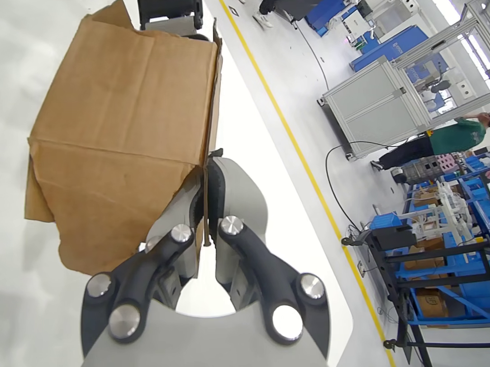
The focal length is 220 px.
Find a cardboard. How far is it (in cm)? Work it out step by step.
Position in the image: (125, 122)
Edge pixels: (41, 107), (190, 171)
Span in the image = sqrt((190 - 41)^2 + (171 - 107)^2) = 162 px
True span ≈ 7.9 cm
Distance = focal length * true span / span in the image = 220 * 7.9 / 162 = 10.7 cm
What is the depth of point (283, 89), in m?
2.46
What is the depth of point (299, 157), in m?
2.08
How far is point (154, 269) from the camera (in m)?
0.07
